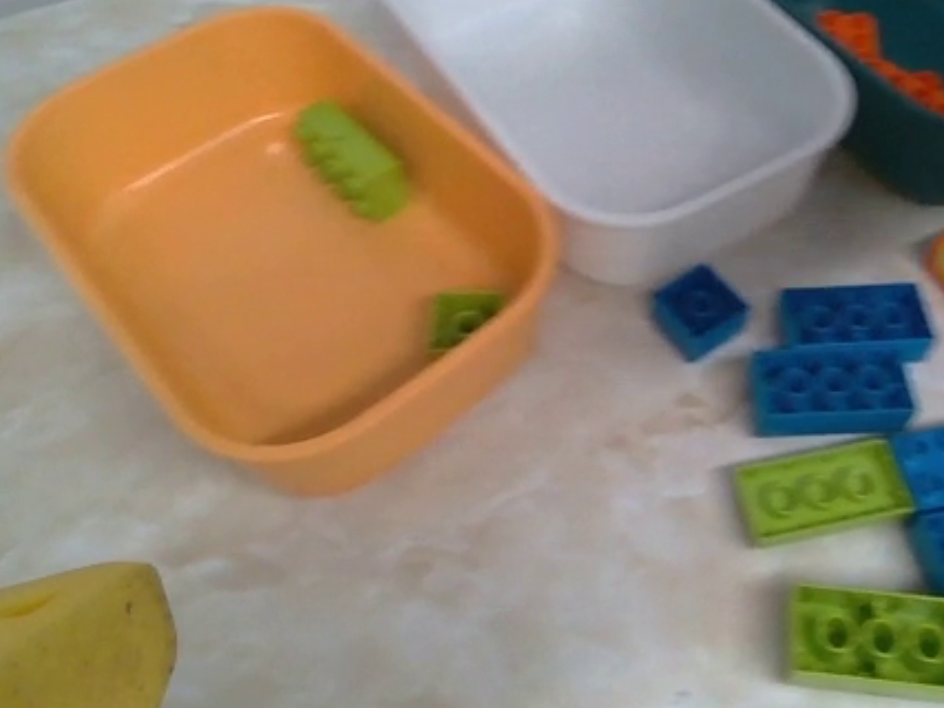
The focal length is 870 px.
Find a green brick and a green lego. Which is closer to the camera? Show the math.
Green brick: pixel (363, 173), depth ≈ 41.1 cm
Green lego: pixel (856, 642), depth ≈ 30.4 cm
Compare the depths: 30.4 < 41.1
Answer: green lego
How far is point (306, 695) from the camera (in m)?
0.309
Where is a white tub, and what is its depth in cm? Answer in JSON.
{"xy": [648, 89], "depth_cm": 49.3}
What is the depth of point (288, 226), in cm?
43.1
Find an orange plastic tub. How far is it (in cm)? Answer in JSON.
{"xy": [270, 310], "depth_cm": 40.2}
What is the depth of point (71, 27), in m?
0.527
